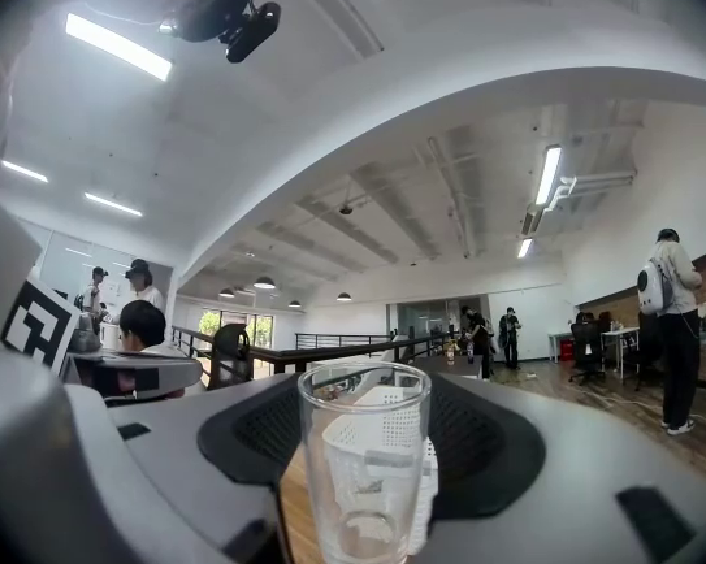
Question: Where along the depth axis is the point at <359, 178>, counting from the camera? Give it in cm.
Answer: Roughly 318.0 cm.

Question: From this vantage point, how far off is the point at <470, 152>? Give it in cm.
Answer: Its depth is about 237.3 cm.

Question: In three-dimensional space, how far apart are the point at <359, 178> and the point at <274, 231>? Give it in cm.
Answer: Roughly 298.4 cm.

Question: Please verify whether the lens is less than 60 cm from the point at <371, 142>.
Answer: No.

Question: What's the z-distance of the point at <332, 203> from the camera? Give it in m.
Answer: About 4.145 m from the camera.

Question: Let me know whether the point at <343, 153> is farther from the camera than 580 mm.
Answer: Yes.

